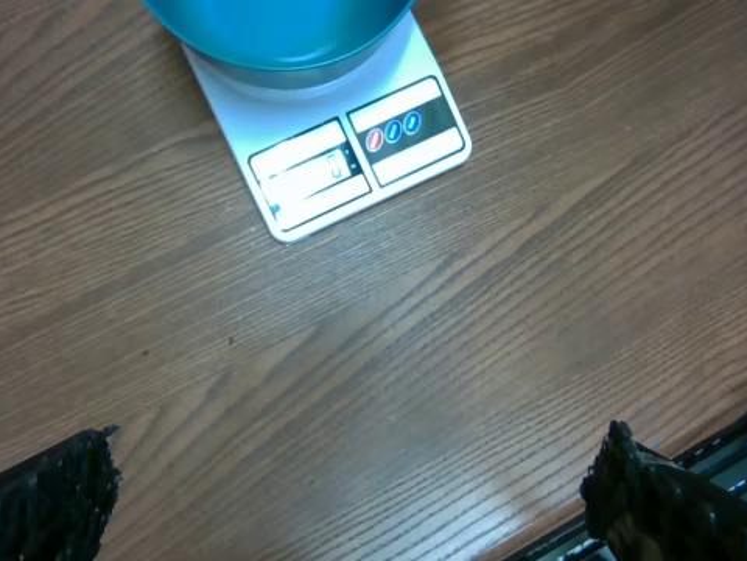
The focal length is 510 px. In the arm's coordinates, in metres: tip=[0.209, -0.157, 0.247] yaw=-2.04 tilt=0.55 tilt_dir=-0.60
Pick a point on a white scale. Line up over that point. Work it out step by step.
White scale: at (338, 142)
Where the gripper would land: (331, 363)
Gap right in the picture ~ 0.002 m
Gap up in the picture ~ 0.148 m
Picture right, in the arm's axes = (cos(yaw), sin(yaw)) = (cos(-2.04), sin(-2.04)) = (-0.452, -0.892)
Picture up, in the arm's axes = (-sin(yaw), cos(yaw)) = (0.892, -0.452)
Move = gap right * picture right + gap up * picture up = 0.002 * (-0.452, -0.892) + 0.148 * (0.892, -0.452) = (0.131, -0.069) m
New position = tip + move = (0.209, -0.157) + (0.131, -0.069) = (0.340, -0.226) m
Length of the move = sqrt(0.131**2 + (-0.069)**2) = 0.148 m
Lined up before the move (within 0.02 m)? 0.148 >= 0.02, so no
